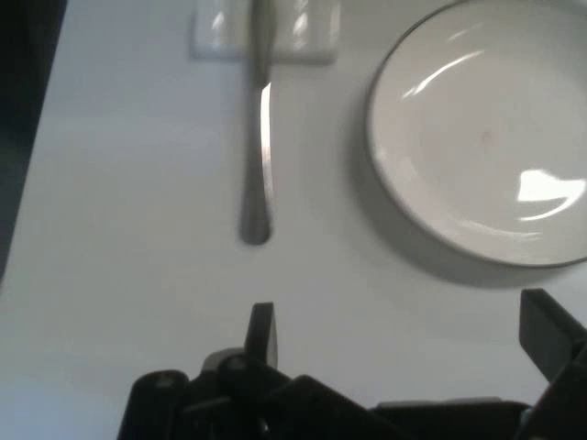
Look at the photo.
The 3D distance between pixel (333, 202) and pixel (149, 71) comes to 169 millimeters.
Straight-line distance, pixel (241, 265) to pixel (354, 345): 89 millimeters.
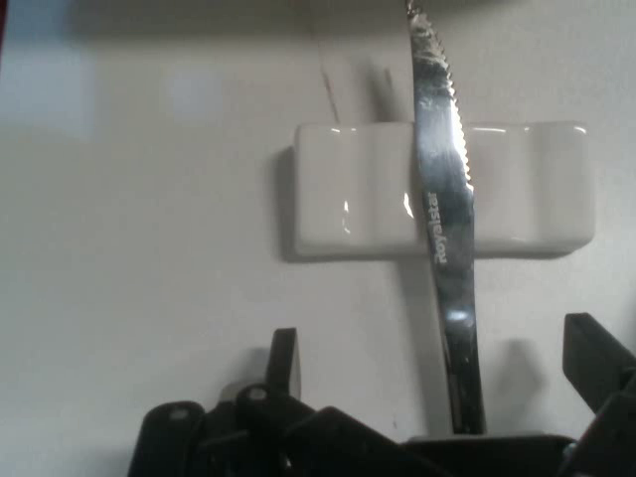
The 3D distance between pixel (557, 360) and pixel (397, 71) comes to 123 millimeters.
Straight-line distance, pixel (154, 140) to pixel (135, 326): 69 millimeters.
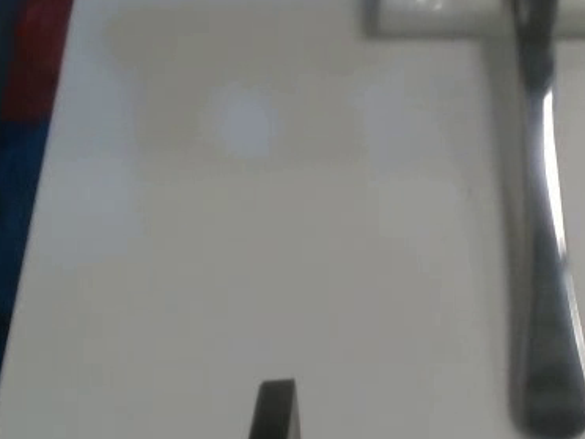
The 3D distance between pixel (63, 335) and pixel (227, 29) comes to 122 millimeters.
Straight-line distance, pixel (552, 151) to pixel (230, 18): 124 millimeters.
